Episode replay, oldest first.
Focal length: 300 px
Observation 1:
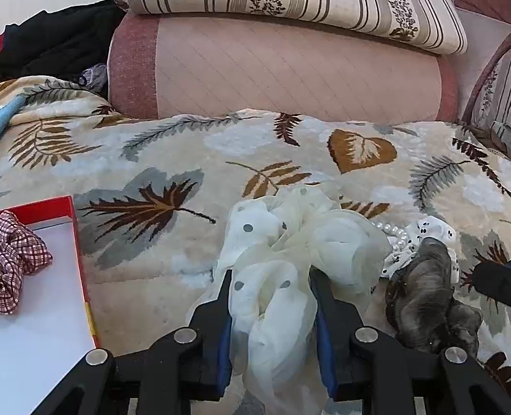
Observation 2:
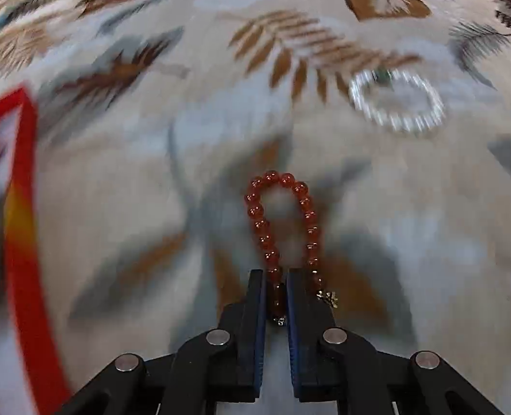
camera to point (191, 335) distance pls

116 mm.

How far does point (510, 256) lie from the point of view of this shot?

122 mm.

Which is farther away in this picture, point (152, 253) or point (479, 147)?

Point (479, 147).

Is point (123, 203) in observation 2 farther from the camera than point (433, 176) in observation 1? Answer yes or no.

No.

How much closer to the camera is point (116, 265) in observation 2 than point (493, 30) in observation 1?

382 mm.

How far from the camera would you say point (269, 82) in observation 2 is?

194 mm.

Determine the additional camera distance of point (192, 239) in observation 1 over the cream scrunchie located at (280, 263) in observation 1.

159 mm.

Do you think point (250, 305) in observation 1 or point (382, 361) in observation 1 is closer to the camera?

Point (382, 361) in observation 1.

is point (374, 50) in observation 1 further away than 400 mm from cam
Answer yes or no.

Yes.

